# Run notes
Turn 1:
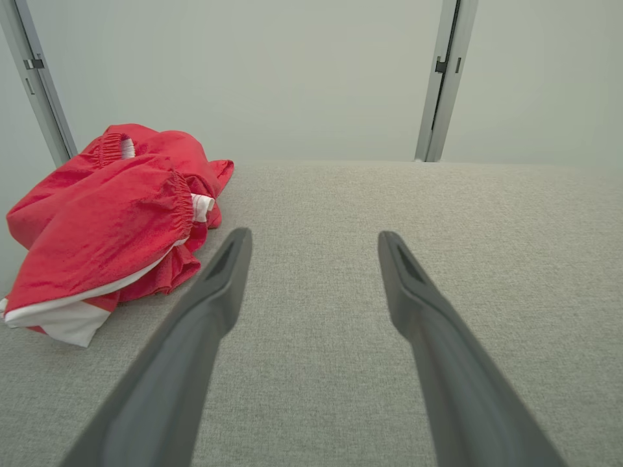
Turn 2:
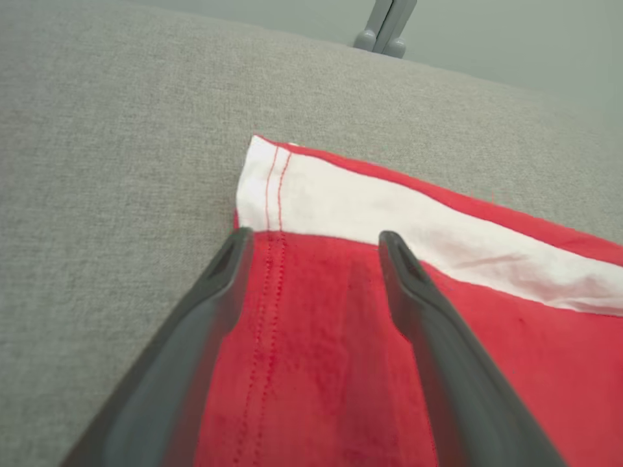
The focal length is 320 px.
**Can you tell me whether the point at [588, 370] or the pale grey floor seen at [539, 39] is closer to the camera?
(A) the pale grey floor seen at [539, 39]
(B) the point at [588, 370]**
(B) the point at [588, 370]

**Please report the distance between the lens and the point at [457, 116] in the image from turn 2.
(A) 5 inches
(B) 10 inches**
(B) 10 inches

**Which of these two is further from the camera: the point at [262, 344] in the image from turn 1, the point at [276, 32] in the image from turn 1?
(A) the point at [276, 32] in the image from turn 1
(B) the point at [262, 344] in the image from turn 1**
(A) the point at [276, 32] in the image from turn 1

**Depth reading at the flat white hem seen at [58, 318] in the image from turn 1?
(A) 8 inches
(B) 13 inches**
(A) 8 inches

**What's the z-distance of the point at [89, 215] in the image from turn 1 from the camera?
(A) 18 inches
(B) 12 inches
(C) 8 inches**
(C) 8 inches

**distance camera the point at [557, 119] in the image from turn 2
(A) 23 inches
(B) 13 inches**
(B) 13 inches

